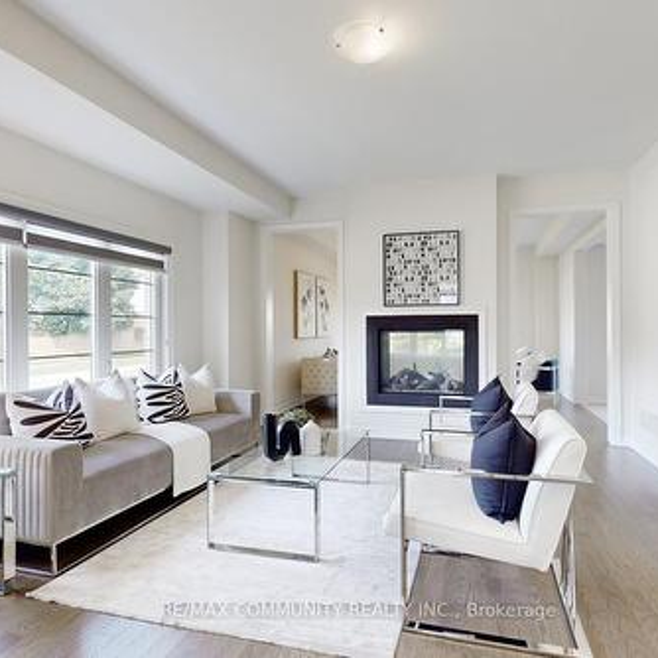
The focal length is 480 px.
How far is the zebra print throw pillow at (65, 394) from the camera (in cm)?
304.9
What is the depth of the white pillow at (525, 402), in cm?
282.2
